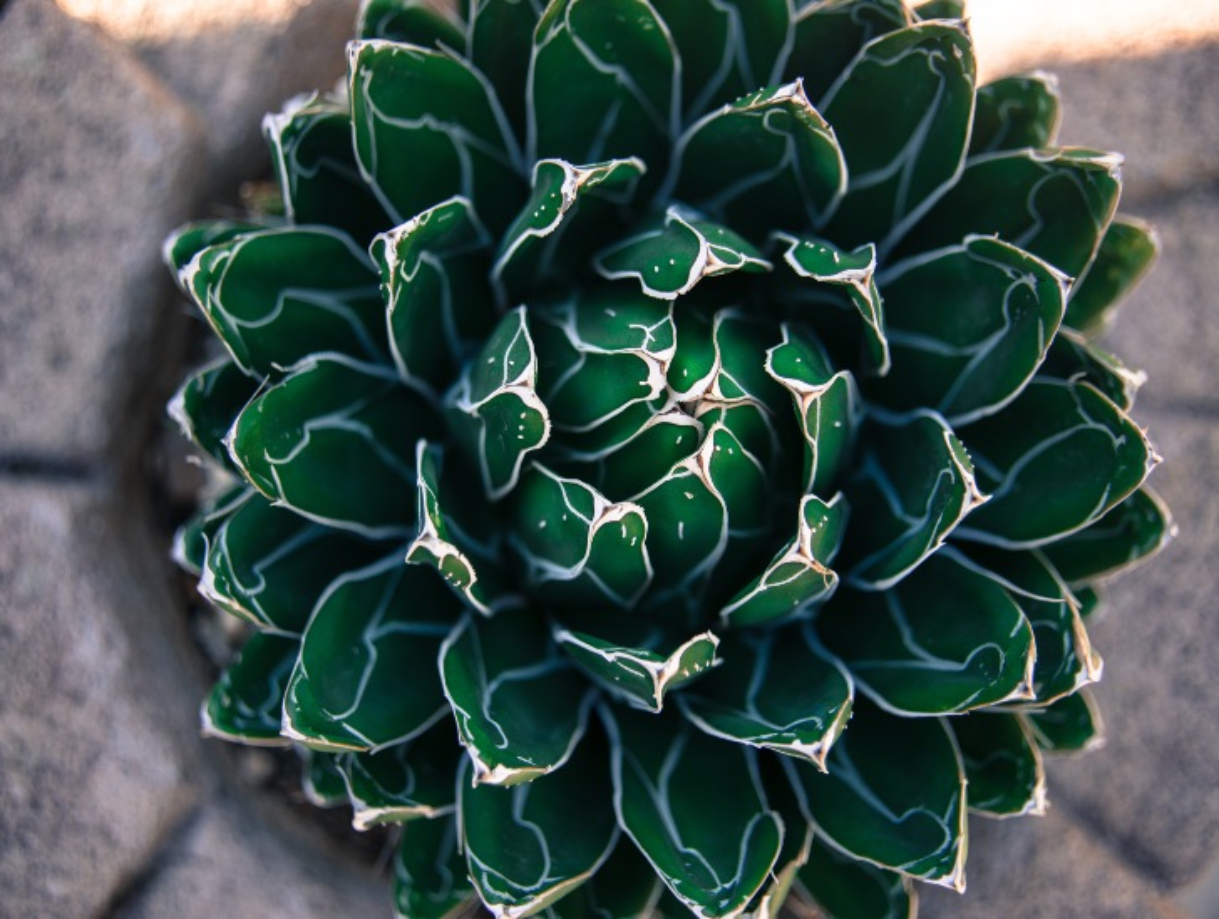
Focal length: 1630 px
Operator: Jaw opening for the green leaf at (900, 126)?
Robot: Approx. 4.7 cm.
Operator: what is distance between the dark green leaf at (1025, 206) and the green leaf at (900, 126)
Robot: Approx. 4.7 cm.
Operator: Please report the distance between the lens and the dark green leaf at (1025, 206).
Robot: Approx. 51.3 cm.
